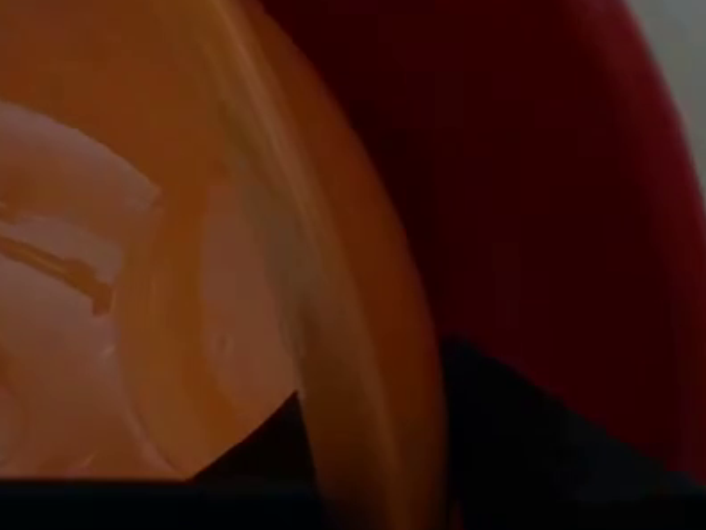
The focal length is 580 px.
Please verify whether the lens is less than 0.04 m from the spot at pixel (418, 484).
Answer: no
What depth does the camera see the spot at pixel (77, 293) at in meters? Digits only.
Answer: 0.154
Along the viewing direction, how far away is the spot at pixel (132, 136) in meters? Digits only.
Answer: 0.145
